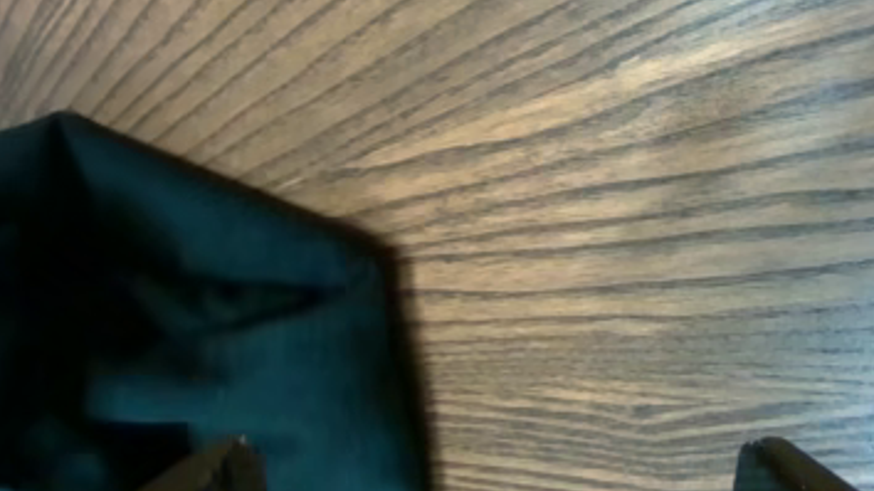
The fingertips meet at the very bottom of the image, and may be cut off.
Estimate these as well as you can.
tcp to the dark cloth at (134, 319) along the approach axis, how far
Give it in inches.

5.0

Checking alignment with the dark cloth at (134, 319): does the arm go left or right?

left

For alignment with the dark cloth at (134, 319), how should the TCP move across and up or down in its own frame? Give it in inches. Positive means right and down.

-4.3, 2.5

